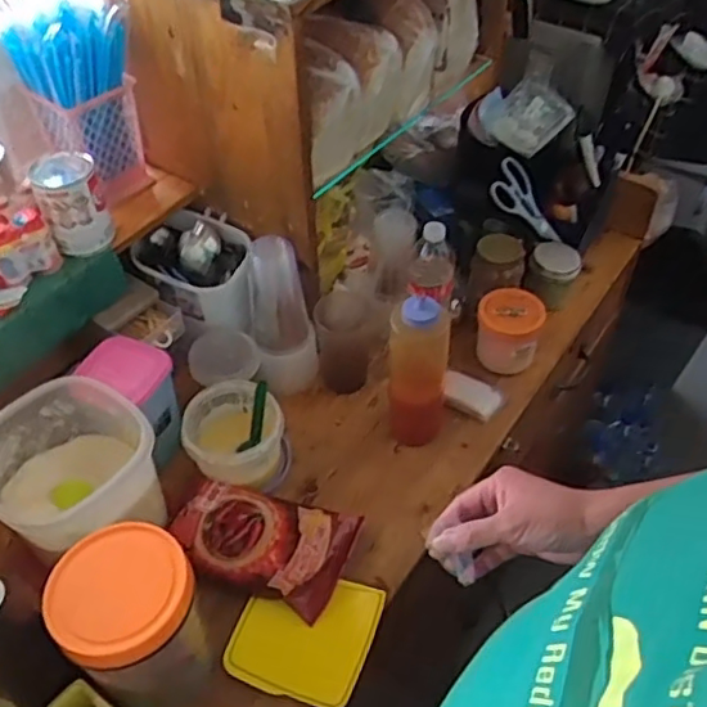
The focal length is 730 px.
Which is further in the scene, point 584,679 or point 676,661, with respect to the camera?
point 584,679

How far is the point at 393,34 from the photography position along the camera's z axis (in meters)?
0.90

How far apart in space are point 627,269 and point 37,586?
3.260 ft

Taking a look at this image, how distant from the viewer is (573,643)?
37.5 centimetres

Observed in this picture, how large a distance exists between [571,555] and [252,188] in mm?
584

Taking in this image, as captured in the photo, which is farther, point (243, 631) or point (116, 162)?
point (116, 162)

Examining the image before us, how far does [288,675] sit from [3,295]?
0.52m

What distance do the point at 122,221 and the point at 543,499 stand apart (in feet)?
1.99

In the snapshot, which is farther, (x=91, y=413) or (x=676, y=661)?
(x=91, y=413)

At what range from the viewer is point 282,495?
0.91 meters

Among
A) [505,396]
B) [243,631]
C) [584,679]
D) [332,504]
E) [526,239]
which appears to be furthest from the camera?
[526,239]

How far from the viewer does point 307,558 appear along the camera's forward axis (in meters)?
0.81

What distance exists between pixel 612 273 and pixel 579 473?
637 millimetres

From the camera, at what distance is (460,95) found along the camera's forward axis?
1.12m

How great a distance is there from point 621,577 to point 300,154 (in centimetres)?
60.7

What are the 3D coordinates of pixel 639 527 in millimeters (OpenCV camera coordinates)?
(149, 91, 381)

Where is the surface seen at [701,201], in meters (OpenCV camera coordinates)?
(0.715, -0.313, 1.502)

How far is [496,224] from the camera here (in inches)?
41.84

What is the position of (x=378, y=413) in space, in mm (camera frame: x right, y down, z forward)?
(34, 81, 994)

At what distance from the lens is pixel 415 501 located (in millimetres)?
909

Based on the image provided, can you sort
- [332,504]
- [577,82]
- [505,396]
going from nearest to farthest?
1. [332,504]
2. [505,396]
3. [577,82]

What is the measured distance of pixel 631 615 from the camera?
0.34 m

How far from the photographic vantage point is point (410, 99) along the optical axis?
970 mm
